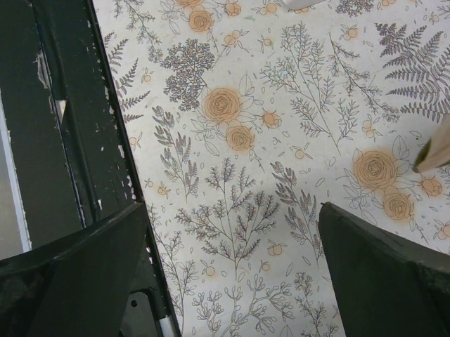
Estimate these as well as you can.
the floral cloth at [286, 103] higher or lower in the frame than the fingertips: higher
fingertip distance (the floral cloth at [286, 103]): 0.21 m
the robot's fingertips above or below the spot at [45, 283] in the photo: above
